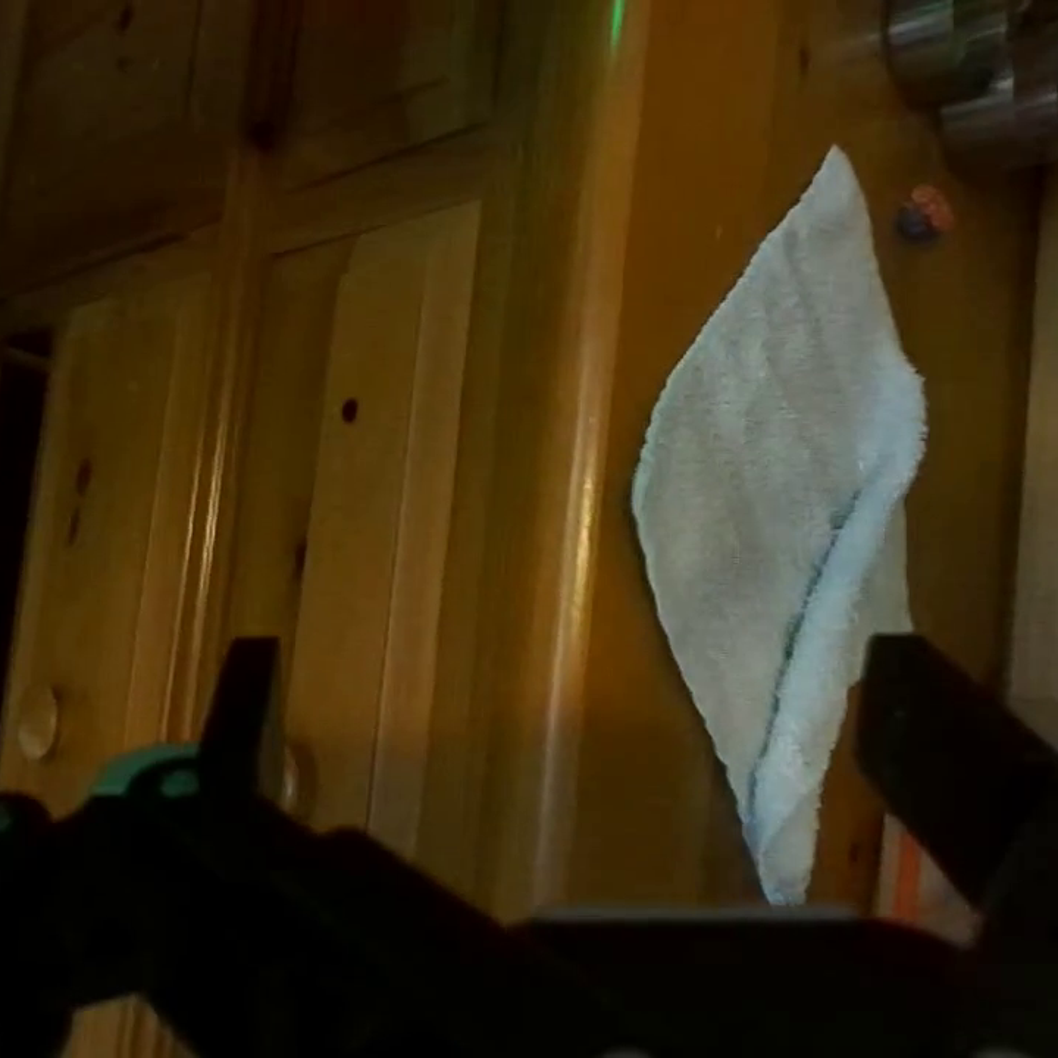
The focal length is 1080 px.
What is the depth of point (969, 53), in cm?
48.1
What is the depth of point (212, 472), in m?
0.572
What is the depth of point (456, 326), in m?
0.462
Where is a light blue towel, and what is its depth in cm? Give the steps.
Location: (756, 456)
Opposite edges: (747, 853), (801, 196)
Size in pixels = √((801 - 747)² + (853 - 196)²) = 659 px
Real size ≈ 25.1 cm
Distance from the camera = focal length × real size / size in pixels = 1080 × 25.1 / 659 = 41.1 cm
